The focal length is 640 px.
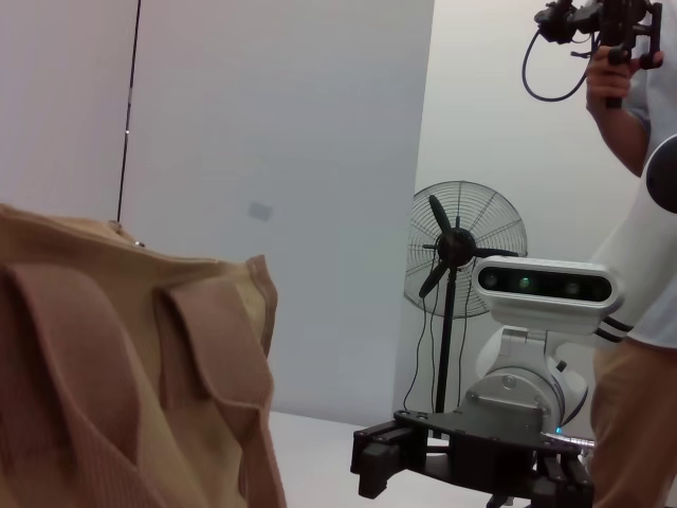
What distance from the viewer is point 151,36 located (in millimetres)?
892

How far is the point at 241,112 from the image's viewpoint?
88.5 centimetres

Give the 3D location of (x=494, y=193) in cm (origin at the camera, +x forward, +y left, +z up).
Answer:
(230.6, -58.2, 22.7)

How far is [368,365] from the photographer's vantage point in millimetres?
897

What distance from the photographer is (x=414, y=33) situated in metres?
0.85

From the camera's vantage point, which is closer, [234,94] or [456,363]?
[234,94]

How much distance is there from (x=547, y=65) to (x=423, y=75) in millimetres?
1558

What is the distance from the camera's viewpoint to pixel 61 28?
745 millimetres

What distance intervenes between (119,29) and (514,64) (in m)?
1.69

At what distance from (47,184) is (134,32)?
0.880 ft

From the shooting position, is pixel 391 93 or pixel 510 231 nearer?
pixel 391 93

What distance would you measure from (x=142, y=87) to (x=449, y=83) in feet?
5.16

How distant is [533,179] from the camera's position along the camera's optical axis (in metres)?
2.25

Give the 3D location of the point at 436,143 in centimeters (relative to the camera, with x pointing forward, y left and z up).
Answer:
(229.1, -37.2, 40.3)

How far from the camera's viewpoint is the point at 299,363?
0.91 meters

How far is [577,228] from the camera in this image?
7.388 feet

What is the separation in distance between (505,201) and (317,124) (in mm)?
1563

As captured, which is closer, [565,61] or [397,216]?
[397,216]

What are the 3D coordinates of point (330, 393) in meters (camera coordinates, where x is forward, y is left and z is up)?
(0.904, 0.001, -0.192)

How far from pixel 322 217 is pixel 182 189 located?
0.20 m

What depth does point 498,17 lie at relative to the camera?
2234 mm
